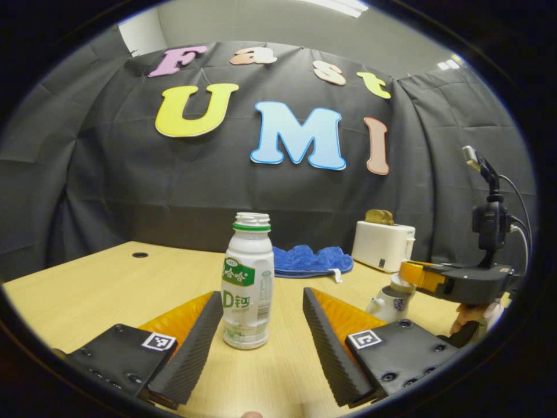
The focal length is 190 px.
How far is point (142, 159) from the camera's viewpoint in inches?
23.58

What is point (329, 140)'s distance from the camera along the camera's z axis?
706 mm

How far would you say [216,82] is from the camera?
2.124 ft

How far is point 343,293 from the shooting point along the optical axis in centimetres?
38.9

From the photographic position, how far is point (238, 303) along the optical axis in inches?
7.12

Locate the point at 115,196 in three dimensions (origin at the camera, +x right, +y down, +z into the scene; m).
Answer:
(-0.709, -0.068, 0.580)

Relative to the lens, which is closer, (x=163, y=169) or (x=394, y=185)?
(x=163, y=169)

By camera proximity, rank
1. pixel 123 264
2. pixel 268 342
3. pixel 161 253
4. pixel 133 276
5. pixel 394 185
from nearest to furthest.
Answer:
pixel 268 342
pixel 133 276
pixel 123 264
pixel 161 253
pixel 394 185

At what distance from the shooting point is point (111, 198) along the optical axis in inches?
22.61

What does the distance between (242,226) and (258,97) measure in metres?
0.75

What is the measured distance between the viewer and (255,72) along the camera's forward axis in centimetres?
67.3

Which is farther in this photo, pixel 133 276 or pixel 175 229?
pixel 175 229

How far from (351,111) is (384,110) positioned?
0.847 ft

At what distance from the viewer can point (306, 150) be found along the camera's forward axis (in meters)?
0.69

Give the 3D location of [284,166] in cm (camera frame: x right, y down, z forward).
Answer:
(2.3, -18.2, 68.3)

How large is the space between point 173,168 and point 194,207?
20.0 cm

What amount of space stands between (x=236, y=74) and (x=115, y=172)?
78.1 centimetres

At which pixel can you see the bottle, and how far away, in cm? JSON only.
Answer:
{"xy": [248, 281], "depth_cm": 18.2}
